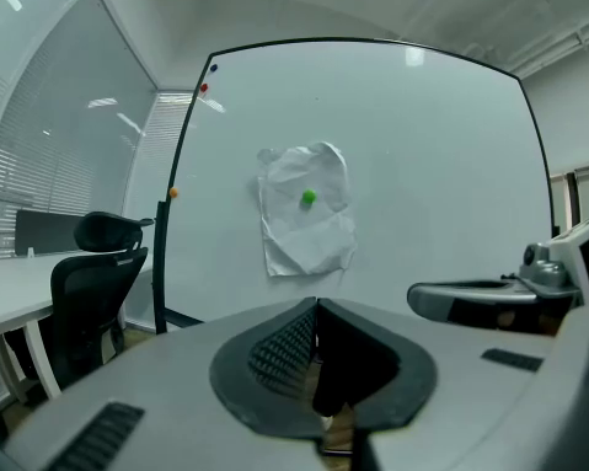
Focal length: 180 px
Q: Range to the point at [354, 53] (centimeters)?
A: The camera is 37.1 centimeters from the point at [354, 53].
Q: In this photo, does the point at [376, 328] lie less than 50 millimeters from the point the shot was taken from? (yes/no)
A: No.
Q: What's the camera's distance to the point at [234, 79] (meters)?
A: I'd say 0.451 meters.
